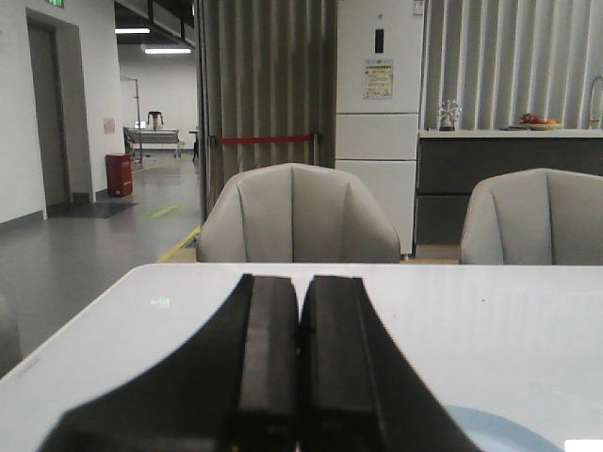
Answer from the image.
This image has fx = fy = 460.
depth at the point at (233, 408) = 6.9 cm
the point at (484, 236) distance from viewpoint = 103.9 cm
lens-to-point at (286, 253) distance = 119.5 cm
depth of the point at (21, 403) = 47.3 cm
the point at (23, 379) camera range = 51.6 cm
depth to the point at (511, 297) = 76.2 cm
